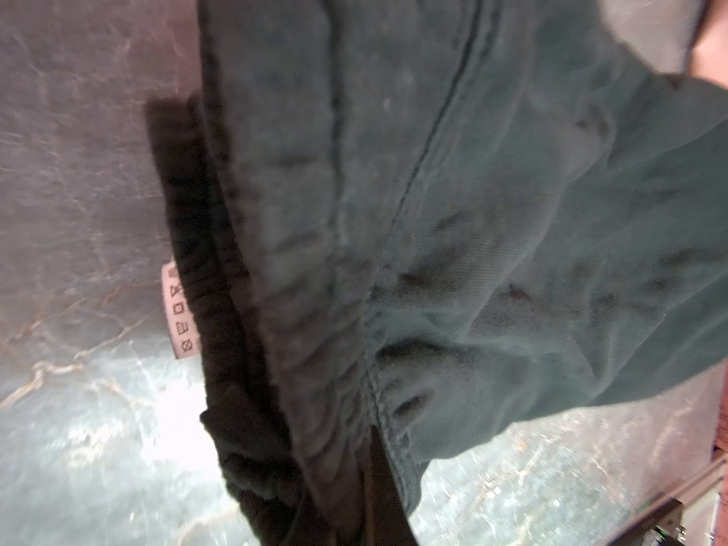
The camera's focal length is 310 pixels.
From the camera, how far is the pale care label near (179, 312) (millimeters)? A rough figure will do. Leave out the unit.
126
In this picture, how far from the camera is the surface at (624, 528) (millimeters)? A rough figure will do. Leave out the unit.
404
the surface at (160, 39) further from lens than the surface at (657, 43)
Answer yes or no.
No.
